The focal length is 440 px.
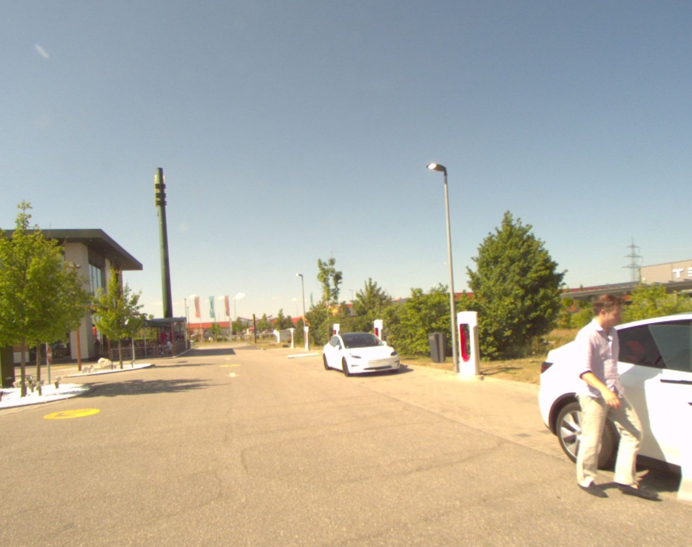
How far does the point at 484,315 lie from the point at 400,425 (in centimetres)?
886

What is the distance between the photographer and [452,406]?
917cm

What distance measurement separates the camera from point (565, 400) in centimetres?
378

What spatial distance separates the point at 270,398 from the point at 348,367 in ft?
13.0

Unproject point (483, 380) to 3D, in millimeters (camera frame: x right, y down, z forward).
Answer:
(3674, 2893, 11788)

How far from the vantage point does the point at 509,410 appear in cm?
839

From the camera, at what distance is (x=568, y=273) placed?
61.6ft

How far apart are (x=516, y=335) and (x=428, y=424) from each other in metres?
8.97

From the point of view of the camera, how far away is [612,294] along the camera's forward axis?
60.4 meters

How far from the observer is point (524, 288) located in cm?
1778

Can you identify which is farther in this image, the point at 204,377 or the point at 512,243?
the point at 512,243

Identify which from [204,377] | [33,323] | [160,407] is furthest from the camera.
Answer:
[204,377]

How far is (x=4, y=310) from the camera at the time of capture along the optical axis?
10.4m

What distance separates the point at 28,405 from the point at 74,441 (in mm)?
5217

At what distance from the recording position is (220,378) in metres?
16.0

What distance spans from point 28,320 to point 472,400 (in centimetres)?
1100

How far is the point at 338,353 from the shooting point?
607 inches

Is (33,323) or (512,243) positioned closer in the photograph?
(33,323)

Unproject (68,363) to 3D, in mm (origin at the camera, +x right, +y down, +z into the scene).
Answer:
(-19675, 6351, 29211)

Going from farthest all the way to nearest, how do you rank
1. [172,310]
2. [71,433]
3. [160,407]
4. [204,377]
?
[172,310]
[204,377]
[160,407]
[71,433]

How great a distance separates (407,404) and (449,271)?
4.69 m

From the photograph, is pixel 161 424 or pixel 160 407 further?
pixel 160 407

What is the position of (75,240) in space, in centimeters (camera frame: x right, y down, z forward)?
(-1910, -225, 3025)
